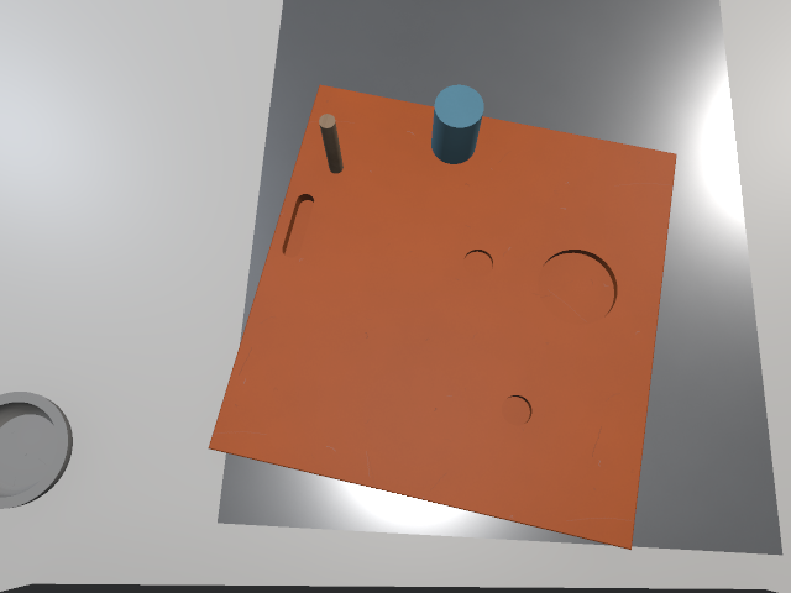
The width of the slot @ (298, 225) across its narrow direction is 0.009 m.
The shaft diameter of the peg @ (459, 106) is 0.024 m.
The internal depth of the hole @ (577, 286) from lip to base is 0.005 m.
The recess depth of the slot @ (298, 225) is 0.008 m.
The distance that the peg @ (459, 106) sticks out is 0.035 m.
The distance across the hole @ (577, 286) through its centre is 0.039 m.
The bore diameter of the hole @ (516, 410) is 0.014 m.
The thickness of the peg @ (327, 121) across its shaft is 0.007 m.
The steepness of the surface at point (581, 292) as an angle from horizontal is 0°.
